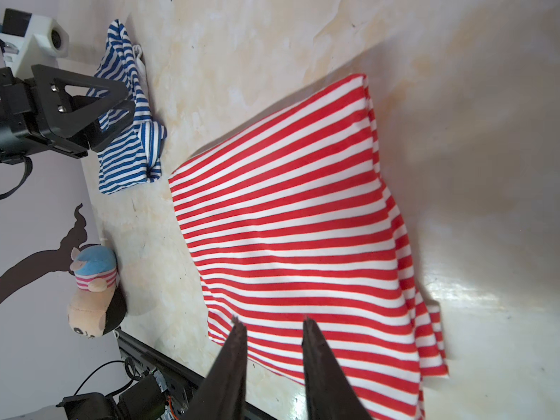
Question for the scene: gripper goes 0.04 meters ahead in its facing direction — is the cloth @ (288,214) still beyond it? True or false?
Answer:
true
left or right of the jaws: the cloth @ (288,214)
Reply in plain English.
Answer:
Right, no doubt.
